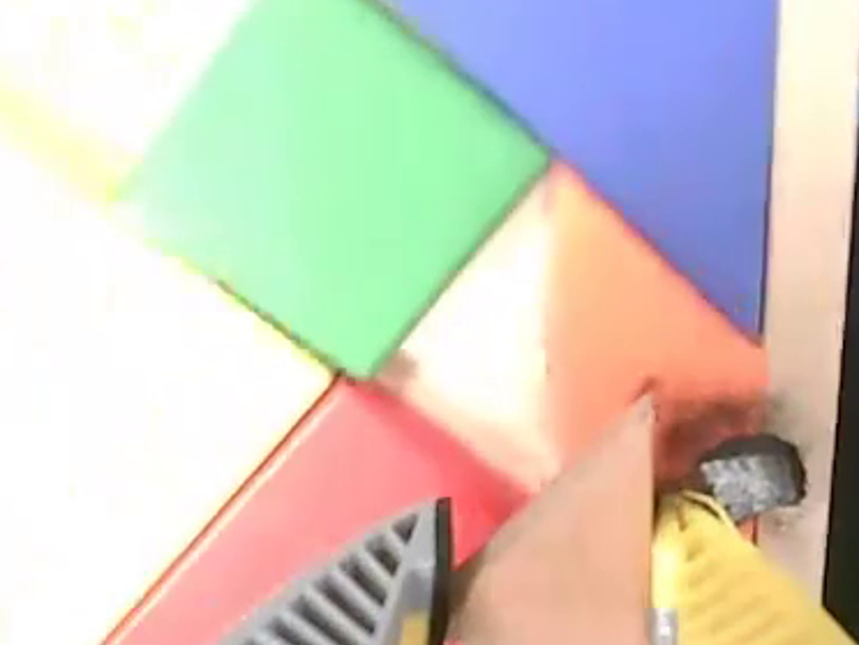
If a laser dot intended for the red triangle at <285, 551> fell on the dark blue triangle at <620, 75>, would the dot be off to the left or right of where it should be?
Right.
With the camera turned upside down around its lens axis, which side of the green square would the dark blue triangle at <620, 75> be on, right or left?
Left.
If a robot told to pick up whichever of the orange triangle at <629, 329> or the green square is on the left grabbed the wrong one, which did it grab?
The orange triangle.
